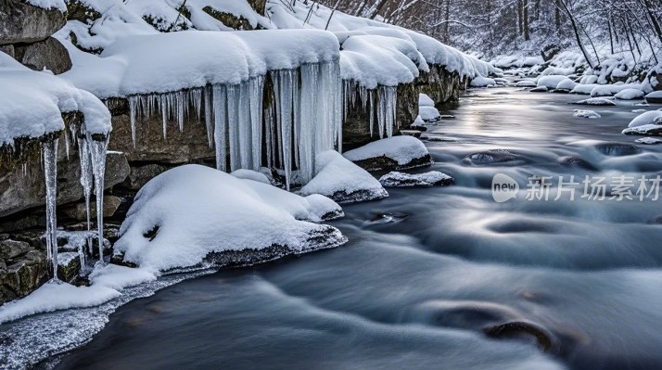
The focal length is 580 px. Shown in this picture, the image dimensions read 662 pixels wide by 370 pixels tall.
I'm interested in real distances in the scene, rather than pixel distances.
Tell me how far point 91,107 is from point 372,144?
3.90m

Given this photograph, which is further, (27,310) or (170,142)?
(170,142)

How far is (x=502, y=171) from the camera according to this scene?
7014 millimetres

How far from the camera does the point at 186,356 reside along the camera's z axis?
9.85 ft

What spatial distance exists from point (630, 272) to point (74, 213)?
13.1ft

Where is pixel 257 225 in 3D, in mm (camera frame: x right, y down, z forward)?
(-529, 293, 4178)

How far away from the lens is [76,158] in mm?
3970

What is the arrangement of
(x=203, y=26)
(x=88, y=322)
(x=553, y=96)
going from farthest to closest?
1. (x=553, y=96)
2. (x=203, y=26)
3. (x=88, y=322)

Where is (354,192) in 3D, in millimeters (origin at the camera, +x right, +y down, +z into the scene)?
(232, 73, 5713)

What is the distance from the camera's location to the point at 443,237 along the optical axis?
191 inches

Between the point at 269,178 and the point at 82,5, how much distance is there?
2355 millimetres

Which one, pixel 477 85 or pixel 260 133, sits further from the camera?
pixel 477 85

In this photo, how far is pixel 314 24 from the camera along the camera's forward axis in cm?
973

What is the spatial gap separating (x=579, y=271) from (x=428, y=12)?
74.6 feet

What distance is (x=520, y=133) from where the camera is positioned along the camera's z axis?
971 centimetres

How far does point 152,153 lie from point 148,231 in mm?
1136

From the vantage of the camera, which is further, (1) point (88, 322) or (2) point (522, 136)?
(2) point (522, 136)

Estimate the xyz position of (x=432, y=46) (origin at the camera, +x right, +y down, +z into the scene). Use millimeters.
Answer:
(1946, -2648, 11193)

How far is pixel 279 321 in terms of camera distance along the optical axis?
346cm

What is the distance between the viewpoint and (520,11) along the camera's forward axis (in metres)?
34.7

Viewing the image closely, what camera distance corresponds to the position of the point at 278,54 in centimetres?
549

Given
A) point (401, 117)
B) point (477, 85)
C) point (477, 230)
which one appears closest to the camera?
point (477, 230)

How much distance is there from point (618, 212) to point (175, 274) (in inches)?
158
